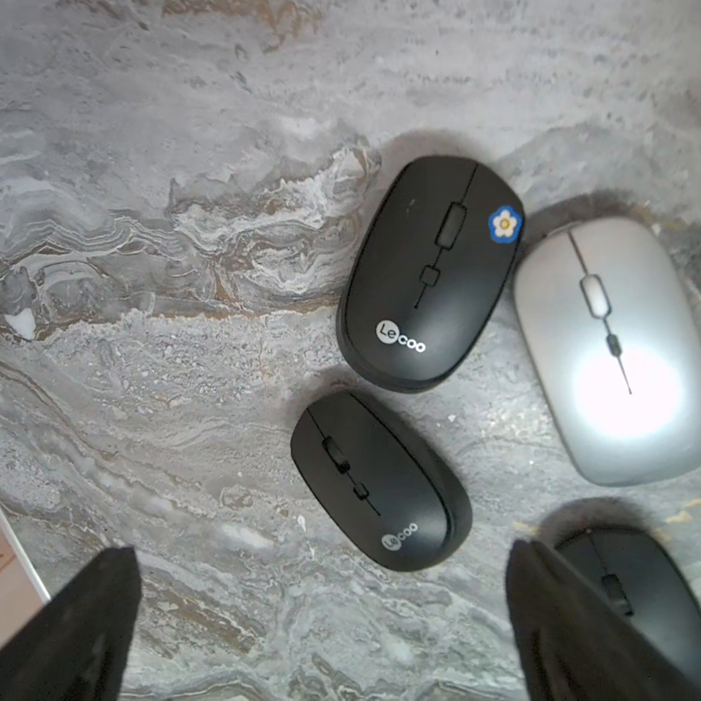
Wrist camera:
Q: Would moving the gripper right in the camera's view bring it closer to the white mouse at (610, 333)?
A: Yes.
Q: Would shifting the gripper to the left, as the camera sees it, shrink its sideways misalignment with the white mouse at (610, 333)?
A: No.
